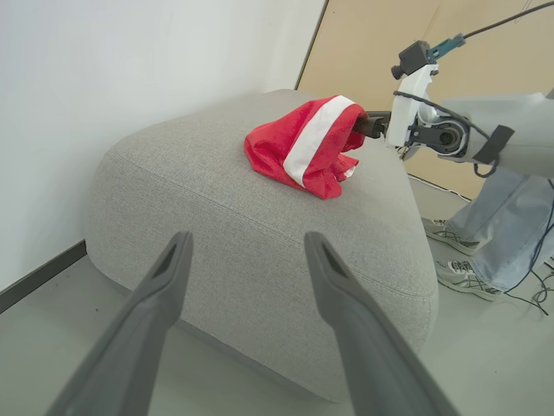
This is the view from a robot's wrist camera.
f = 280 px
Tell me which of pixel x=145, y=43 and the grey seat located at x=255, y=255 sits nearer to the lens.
grey seat located at x=255, y=255
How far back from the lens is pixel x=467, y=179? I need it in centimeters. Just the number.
171.7
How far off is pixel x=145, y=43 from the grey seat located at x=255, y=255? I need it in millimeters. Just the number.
444
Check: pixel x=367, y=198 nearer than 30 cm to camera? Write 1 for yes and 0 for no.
0
